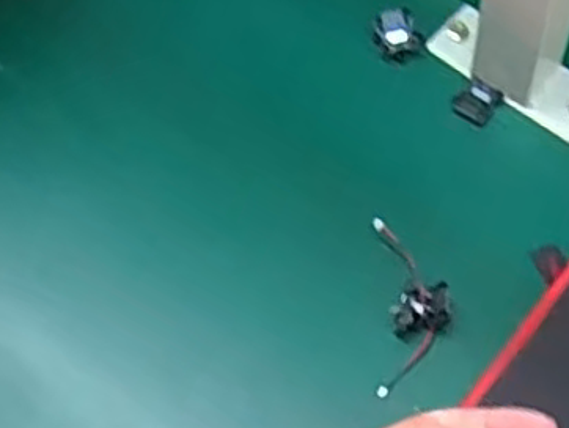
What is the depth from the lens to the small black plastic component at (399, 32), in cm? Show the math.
Edges: (383, 10), (409, 60)
Real span across the view ≈ 3.1 cm
Span in the image = √((409 - 383)² + (60 - 10)²) = 56 px
Focal length ≈ 970 px
Distance from the camera = focal length · real span / span in the image = 970 · 3.1 / 56 = 53.7 cm
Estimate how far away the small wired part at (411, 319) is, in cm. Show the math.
Edges: (380, 218), (384, 399)
Real span across the view ≈ 8.9 cm
Span in the image = √((384 - 380)² + (399 - 218)²) = 181 px
Distance from the camera = focal length · real span / span in the image = 970 · 8.9 / 181 = 47.7 cm
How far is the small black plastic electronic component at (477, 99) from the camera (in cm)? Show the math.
Edges: (487, 84), (464, 119)
Real span across the view ≈ 2.3 cm
Span in the image = √((487 - 464)² + (119 - 84)²) = 42 px
Distance from the camera = focal length · real span / span in the image = 970 · 2.3 / 42 = 53.1 cm
